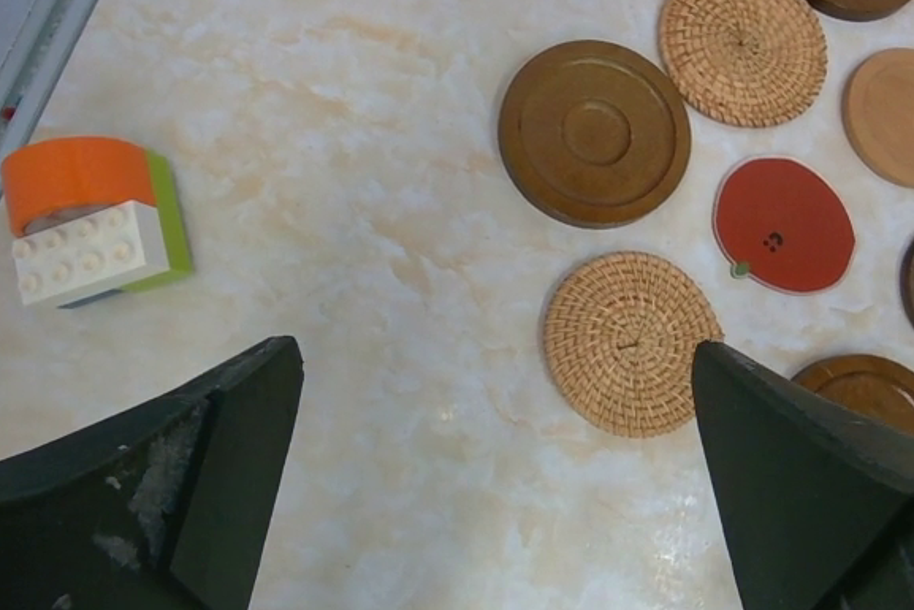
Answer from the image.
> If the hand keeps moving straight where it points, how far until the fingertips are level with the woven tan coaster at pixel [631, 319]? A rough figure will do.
0.14m
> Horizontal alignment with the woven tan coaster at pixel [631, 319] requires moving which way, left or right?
Right
